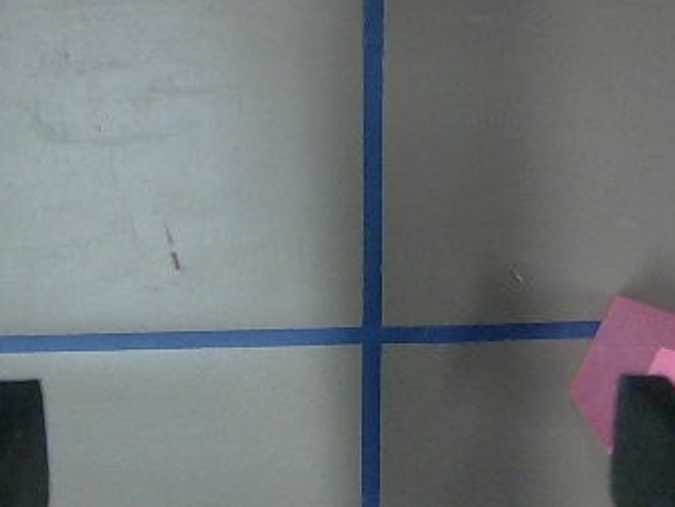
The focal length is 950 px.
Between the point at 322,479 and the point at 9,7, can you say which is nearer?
the point at 9,7

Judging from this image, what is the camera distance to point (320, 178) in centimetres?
47.7

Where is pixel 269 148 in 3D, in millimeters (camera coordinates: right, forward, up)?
(-34, 470, 53)

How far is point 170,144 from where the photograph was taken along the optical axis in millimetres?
466

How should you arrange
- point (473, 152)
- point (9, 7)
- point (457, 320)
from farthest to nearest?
point (457, 320) → point (473, 152) → point (9, 7)

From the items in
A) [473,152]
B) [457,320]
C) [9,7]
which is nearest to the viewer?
[9,7]

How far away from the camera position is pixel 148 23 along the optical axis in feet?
1.456

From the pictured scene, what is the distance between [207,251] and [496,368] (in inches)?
6.55

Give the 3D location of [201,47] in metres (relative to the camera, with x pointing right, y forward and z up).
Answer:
(-0.066, 0.450, 0.100)

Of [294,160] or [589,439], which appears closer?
[294,160]

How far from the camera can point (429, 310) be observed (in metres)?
0.506

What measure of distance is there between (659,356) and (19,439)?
1.240ft

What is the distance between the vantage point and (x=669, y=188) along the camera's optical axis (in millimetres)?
491

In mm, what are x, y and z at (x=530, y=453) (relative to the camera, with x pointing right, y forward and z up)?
(104, 540, -108)

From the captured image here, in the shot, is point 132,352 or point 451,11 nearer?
point 451,11

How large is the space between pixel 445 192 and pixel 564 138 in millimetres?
64

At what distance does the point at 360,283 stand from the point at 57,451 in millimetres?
191

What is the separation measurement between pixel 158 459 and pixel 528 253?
22.9cm

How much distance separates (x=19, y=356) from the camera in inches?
19.70

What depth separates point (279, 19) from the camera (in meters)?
0.447

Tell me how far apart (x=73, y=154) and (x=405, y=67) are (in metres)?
0.170

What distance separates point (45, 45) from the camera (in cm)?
44.4

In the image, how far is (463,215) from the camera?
48.9cm
